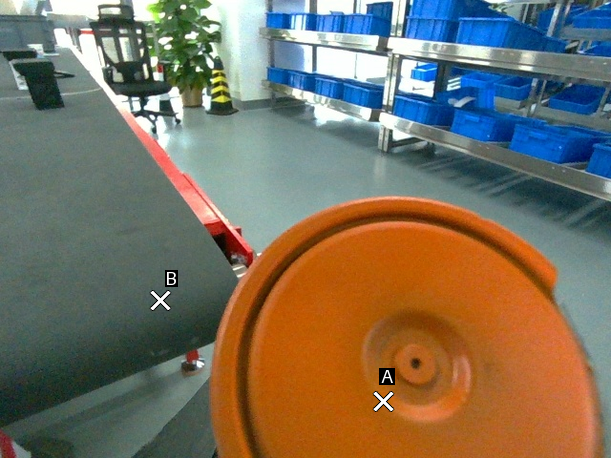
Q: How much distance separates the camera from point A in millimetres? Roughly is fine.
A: approx. 69 mm
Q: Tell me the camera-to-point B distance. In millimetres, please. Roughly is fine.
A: approx. 447 mm
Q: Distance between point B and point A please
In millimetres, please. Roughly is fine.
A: approx. 426 mm
